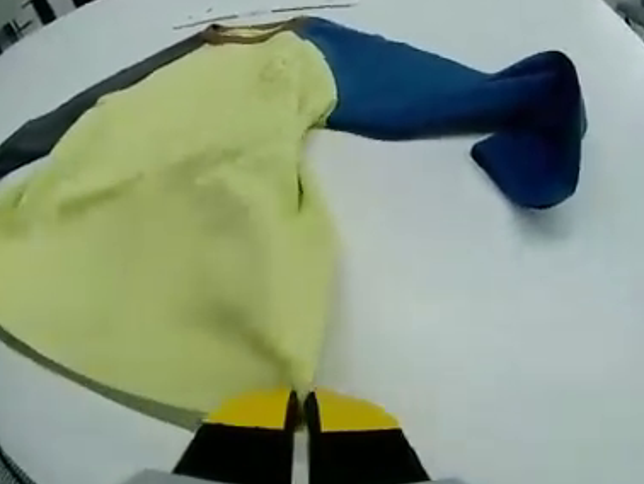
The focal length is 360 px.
What distance is the spot at 145,285 from the camera at? [millimeters] Reply in plain English. Answer: 181 mm, roughly.
The spot at 40,462 closer than 100 mm to the lens? Answer: nope
depth of the spot at 196,29
[millimeters] Reply in plain English. Answer: Its depth is about 440 mm.
